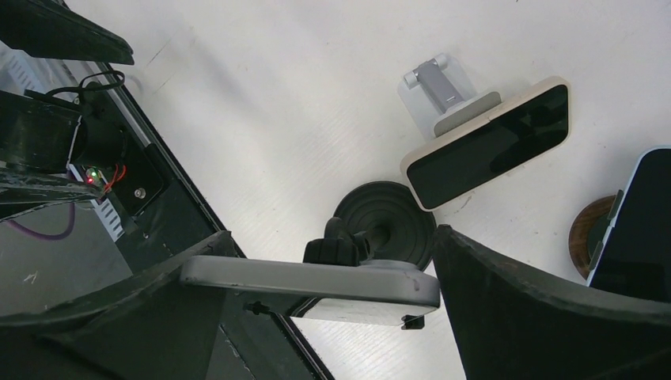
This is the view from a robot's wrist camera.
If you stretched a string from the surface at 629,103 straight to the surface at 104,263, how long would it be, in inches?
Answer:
25.0in.
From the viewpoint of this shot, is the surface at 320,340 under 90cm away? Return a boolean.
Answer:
True
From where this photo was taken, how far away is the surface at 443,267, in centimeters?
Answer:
13.2cm.
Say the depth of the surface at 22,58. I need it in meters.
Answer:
0.521m.
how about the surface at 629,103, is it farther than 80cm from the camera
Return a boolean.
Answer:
False
